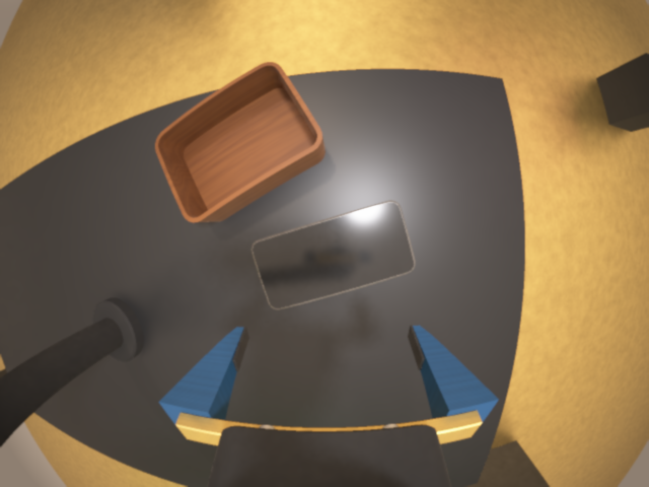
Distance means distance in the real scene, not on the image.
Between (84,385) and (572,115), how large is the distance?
2120 mm

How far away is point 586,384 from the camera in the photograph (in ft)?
3.47

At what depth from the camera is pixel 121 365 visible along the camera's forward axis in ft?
1.00

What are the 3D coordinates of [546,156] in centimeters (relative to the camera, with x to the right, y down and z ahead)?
(106.9, -41.8, 97.3)

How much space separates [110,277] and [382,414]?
0.40 meters

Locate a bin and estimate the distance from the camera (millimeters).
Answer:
(238,144), 266 millimeters

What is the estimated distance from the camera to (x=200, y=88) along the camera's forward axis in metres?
1.03

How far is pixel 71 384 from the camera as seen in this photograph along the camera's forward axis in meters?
0.32

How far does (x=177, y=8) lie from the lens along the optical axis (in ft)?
3.25

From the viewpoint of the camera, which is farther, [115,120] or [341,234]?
[115,120]

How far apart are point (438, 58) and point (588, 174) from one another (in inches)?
40.33

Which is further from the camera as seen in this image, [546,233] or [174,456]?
[546,233]

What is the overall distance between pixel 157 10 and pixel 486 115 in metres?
1.87

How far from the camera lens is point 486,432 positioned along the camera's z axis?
0.29 metres

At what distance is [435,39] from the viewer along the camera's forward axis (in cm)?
95.4

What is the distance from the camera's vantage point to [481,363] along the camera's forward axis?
0.28m

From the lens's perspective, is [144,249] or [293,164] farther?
[144,249]

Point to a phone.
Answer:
(334,256)

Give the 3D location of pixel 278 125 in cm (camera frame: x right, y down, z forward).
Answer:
(-4.8, -12.2, 26.2)
